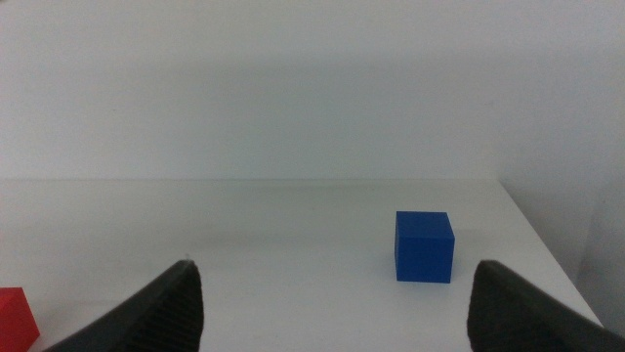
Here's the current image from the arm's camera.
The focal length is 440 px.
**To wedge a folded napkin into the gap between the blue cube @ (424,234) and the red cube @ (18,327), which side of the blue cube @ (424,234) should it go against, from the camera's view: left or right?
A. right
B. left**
B

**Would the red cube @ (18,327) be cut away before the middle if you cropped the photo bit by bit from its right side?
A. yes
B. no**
B

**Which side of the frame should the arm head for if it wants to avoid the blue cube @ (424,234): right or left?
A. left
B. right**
A

